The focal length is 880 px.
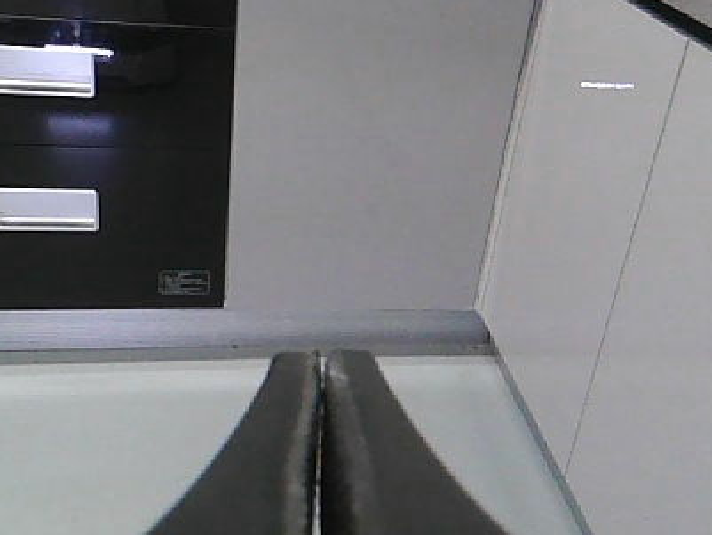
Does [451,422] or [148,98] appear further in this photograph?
[451,422]

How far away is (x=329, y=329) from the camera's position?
62.82 inches

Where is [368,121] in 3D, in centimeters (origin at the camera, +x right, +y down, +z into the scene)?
(2.0, -22.8, 137.8)

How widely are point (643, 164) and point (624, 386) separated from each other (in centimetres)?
27.7

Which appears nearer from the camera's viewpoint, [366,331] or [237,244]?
[237,244]

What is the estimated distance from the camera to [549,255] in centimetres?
133.6

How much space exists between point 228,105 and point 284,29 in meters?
0.15

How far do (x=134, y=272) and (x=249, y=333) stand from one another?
22.8 centimetres

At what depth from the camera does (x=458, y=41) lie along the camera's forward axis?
1.34m

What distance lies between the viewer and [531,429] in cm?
152.5

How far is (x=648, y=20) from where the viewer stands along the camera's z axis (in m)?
1.03

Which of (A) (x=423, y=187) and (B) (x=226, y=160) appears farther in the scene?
(A) (x=423, y=187)

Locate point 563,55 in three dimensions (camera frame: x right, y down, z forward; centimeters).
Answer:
(29.5, -30.1, 125.6)

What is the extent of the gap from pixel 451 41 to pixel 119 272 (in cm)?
67.7

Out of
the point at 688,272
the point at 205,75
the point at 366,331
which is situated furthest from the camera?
the point at 366,331

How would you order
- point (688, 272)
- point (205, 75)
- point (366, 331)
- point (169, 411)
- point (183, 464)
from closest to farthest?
point (688, 272)
point (205, 75)
point (183, 464)
point (169, 411)
point (366, 331)

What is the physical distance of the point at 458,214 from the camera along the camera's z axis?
4.956ft

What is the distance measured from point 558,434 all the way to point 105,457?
2.252 ft

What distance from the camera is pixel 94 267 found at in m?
1.50

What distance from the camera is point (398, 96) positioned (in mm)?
1368

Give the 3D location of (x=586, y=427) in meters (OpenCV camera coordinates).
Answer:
(0.314, 0.216, 1.250)

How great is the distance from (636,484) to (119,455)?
29.85 inches

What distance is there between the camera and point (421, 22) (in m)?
1.31
